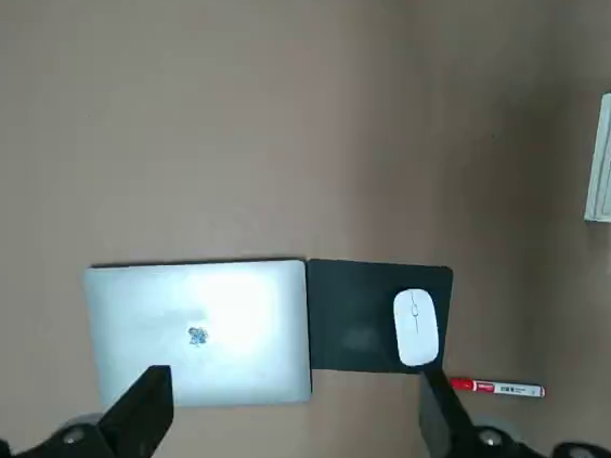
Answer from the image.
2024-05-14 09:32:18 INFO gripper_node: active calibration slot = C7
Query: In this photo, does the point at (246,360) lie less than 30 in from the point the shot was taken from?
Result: yes
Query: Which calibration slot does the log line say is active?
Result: The active calibration slot is C7.
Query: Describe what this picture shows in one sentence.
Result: A closed silver laptop, a dark mouse pad with a white mouse on it, and a red and white marker lie on a brownish surface, with black gripper fingers at the bottom edge and part of a pale object at the right.
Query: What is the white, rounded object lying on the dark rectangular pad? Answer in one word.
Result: Mouse
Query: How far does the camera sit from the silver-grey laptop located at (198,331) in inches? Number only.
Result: 23
